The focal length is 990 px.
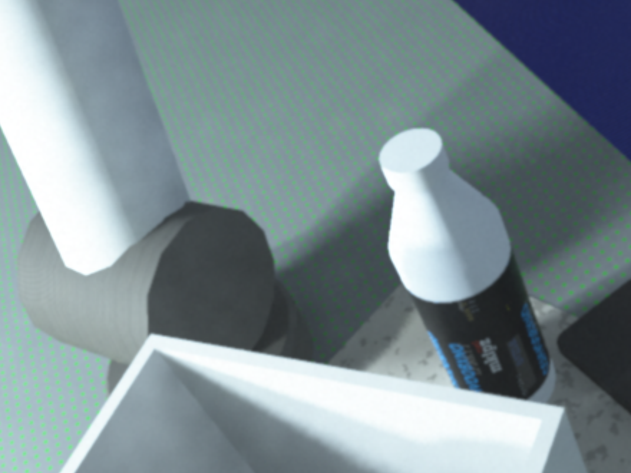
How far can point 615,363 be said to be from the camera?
21.54 inches

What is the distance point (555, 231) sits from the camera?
2.115 feet

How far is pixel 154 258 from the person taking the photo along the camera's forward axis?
1.748ft

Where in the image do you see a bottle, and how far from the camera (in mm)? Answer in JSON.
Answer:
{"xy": [463, 274], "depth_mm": 472}

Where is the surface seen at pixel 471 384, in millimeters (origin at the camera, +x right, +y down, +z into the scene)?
(85, 81, 537)

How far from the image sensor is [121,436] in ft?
1.452

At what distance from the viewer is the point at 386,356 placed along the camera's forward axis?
626 mm

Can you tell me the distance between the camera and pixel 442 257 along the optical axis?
469 mm

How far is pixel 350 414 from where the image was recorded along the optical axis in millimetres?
419

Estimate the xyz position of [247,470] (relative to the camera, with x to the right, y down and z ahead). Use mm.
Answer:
(-36, 123, 522)

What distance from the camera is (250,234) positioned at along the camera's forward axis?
1.917 feet
